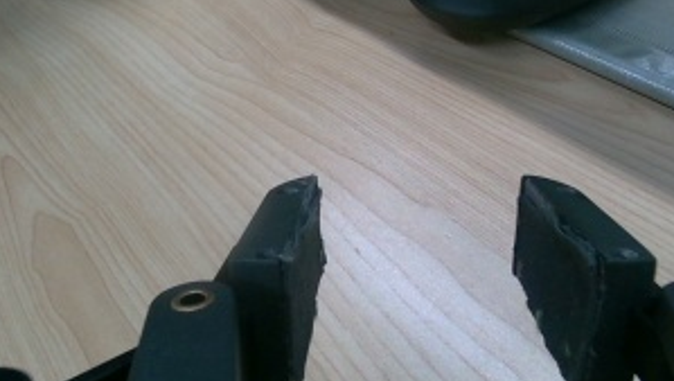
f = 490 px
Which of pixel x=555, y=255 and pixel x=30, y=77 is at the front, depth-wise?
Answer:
pixel x=555, y=255
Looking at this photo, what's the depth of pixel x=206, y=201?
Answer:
23.3 cm
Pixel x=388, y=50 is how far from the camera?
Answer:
26.4 cm
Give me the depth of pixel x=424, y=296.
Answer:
17.9 cm
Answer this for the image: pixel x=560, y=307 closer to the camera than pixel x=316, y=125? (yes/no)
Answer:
yes
